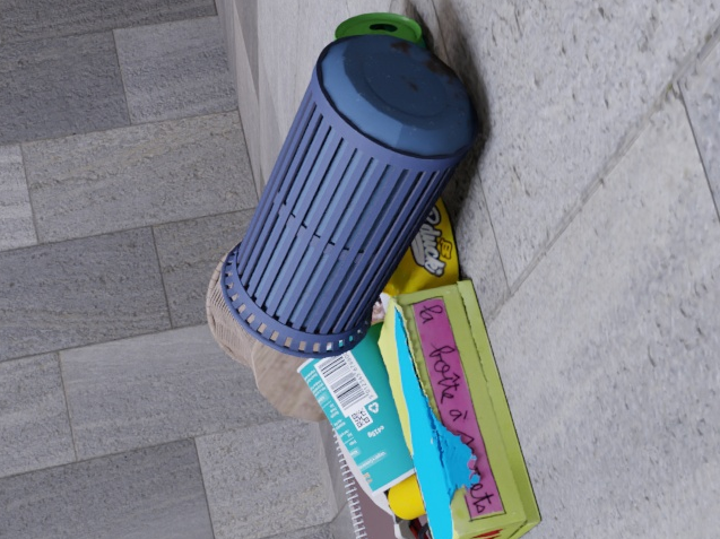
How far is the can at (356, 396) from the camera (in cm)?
102.0
